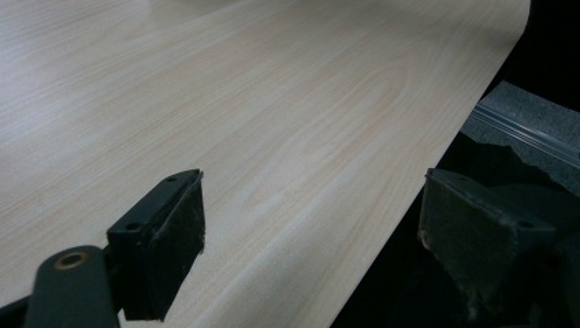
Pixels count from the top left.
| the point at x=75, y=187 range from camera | 154 mm |
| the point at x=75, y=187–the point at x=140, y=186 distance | 32 mm |
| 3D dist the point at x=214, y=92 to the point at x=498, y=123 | 1295 mm |
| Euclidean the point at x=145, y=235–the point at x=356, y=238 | 111 mm |
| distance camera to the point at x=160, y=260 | 70 mm |
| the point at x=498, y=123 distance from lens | 1154 mm |
